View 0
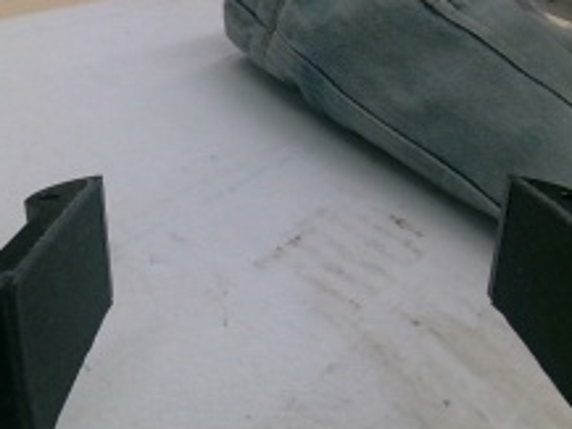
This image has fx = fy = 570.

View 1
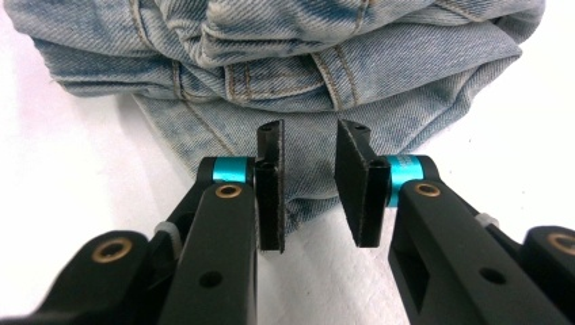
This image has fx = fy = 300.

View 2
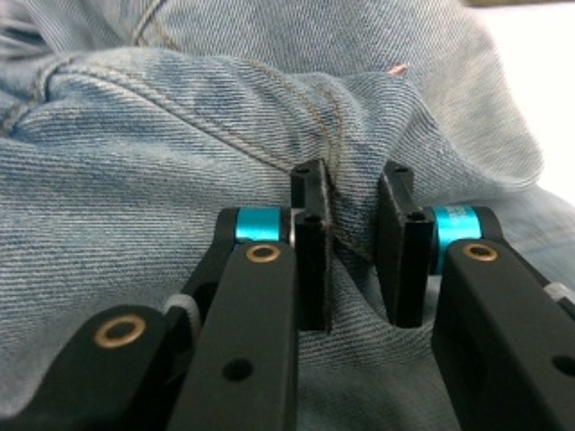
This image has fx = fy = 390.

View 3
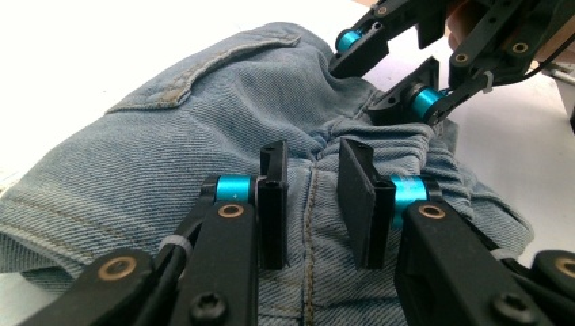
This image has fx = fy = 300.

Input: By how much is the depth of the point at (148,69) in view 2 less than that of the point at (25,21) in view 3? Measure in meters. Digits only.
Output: 0.101
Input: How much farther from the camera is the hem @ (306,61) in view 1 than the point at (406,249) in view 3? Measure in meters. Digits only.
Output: 0.036
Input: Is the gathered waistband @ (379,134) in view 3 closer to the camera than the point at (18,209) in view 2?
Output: no
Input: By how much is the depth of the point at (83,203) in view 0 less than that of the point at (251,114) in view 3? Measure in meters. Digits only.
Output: 0.023
